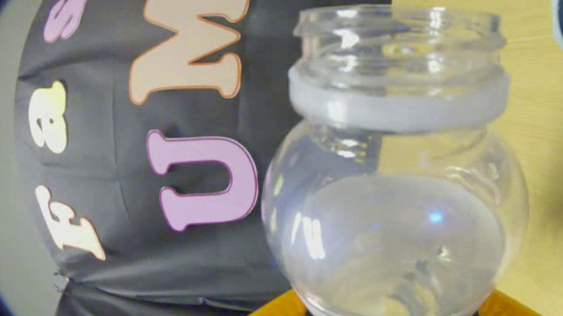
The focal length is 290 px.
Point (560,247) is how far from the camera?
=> 14.9 centimeters
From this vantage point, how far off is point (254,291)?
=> 85.2 centimeters
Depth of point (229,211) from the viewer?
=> 77.0 centimeters
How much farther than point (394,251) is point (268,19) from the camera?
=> 57.0 centimeters
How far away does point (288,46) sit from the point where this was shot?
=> 64.4 centimeters
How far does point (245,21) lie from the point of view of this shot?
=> 63.1 centimeters
